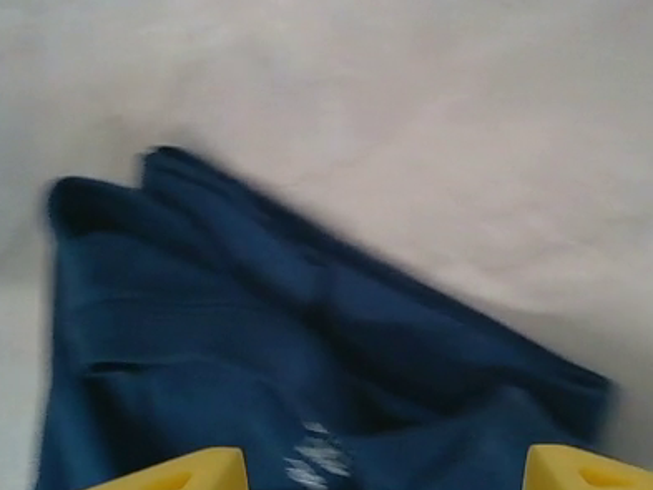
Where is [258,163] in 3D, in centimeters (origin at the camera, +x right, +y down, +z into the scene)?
(-2.6, -3.2, 25.5)

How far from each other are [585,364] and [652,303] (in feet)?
0.085

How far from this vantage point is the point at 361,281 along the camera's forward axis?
22.1cm

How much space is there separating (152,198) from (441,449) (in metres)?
0.150

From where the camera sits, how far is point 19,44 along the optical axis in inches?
13.73

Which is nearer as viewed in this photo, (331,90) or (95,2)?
(331,90)

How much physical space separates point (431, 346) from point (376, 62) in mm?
99

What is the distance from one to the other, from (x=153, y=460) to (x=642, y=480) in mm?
210

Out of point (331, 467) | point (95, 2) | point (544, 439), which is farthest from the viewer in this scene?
point (95, 2)

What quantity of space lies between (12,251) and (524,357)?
277 mm

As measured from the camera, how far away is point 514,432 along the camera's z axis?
6.55 inches

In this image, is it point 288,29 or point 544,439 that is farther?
point 288,29

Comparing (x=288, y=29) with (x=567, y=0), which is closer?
(x=567, y=0)

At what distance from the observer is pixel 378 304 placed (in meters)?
0.218

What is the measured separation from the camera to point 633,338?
17.7 cm

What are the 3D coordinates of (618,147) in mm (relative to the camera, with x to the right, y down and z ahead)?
(83, -28, 179)

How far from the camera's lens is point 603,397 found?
0.583 feet

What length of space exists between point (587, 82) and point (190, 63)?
16.5 cm

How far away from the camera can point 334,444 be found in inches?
8.15

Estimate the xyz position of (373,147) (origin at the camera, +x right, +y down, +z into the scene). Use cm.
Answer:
(1.6, -3.4, 22.5)

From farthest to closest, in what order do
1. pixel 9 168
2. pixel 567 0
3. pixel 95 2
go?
pixel 9 168, pixel 95 2, pixel 567 0

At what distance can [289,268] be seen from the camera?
0.769ft

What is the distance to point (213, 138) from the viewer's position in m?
0.269
